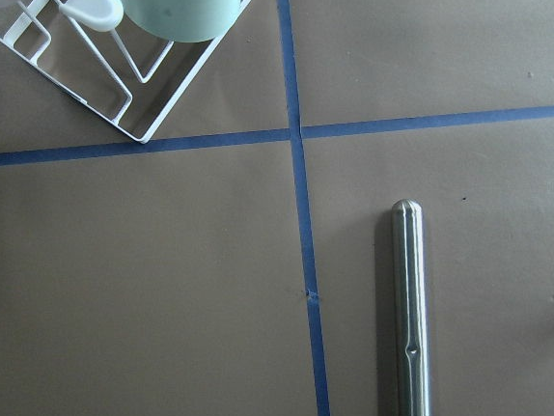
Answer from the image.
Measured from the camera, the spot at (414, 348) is 35.3 centimeters away.
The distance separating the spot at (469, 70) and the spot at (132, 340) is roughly 35.4 centimeters.
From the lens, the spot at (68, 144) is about 35.1 centimeters away.
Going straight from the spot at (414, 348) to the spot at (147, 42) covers 32.1 centimeters.
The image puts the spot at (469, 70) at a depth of 38.1 centimeters.
